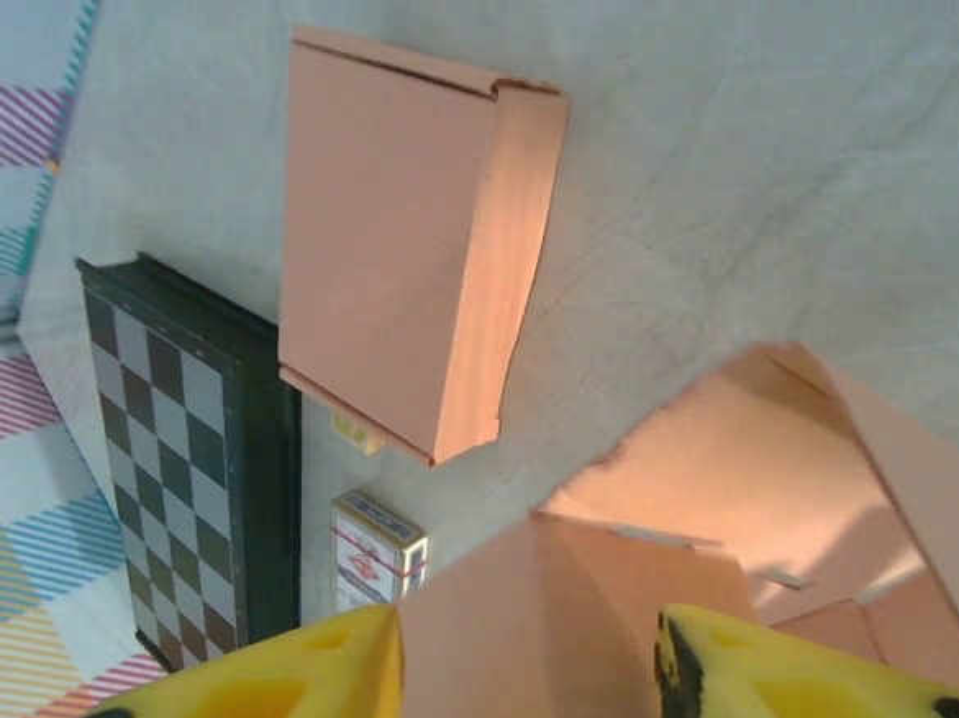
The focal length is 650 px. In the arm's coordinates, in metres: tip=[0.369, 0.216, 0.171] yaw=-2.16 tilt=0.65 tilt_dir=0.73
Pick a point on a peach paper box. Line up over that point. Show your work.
Peach paper box: at (423, 156)
Where the gripper would land: (804, 383)
Error right in the picture ≈ -0.123 m
Error up in the picture ≈ 0.074 m
Picture right, in the arm's axes = (cos(yaw), sin(yaw)) = (cos(-2.16), sin(-2.16)) = (-0.556, -0.831)
Picture up, in the arm's axes = (-sin(yaw), cos(yaw)) = (0.831, -0.556)
Move = error right × picture right + error up × picture up = -0.123 × (-0.556, -0.831) + 0.074 × (0.831, -0.556) = (0.130, 0.061) m
Goal = tip + move = (0.369, 0.216) + (0.130, 0.061) = (0.499, 0.277) m
Length of the move = √(0.130² + 0.061²) = 0.144 m
Lined up already (within 0.02 m)? 0.144 ≥ 0.02, so no
